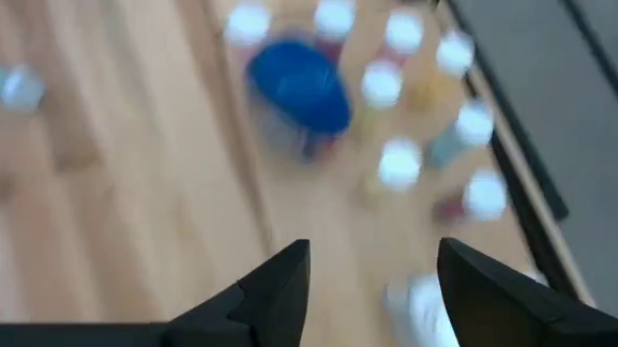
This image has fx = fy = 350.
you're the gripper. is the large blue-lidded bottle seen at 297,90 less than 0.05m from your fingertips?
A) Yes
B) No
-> B)
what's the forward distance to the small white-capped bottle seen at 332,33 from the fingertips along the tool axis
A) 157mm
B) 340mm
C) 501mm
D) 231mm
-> A)
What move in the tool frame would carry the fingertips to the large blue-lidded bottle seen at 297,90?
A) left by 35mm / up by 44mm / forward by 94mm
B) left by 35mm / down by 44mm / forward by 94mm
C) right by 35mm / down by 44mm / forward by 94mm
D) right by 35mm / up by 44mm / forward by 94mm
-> A)
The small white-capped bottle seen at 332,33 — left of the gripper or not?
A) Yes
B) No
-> A)
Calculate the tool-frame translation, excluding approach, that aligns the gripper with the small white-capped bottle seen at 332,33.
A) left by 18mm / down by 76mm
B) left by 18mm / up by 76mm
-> B)
